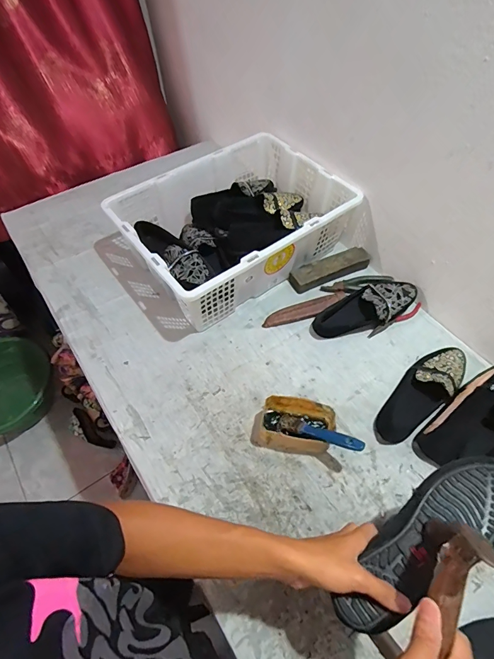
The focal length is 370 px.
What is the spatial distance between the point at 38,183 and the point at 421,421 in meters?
1.301

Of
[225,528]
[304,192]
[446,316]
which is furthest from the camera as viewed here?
[304,192]

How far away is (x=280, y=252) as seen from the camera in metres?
0.781

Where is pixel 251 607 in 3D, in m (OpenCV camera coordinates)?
(0.007, 0.403, 0.538)

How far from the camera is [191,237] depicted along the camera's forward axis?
0.898m

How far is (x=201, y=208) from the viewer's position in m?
0.919

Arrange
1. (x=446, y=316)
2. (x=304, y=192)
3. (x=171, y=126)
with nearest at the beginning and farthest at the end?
(x=446, y=316) < (x=304, y=192) < (x=171, y=126)

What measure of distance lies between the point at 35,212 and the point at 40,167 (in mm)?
253

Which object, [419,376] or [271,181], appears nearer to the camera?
[419,376]

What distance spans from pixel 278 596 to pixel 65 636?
381 mm

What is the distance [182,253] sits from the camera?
0.792 metres

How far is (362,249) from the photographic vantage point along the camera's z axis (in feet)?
2.990

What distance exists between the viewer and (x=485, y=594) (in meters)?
0.546

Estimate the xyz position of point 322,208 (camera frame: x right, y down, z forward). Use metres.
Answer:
(0.188, -0.303, 0.927)

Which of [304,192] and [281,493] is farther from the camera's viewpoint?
[304,192]

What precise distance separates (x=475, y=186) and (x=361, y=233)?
303mm

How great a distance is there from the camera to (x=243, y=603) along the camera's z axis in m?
0.540

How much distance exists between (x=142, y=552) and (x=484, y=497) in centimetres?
38.6

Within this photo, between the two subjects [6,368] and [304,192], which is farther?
[6,368]

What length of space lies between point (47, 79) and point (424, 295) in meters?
1.217

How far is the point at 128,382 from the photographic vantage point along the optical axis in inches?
29.19

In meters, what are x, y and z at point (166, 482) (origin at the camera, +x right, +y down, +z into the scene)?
(-0.139, 0.261, 0.635)

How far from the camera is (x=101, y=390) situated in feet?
2.391
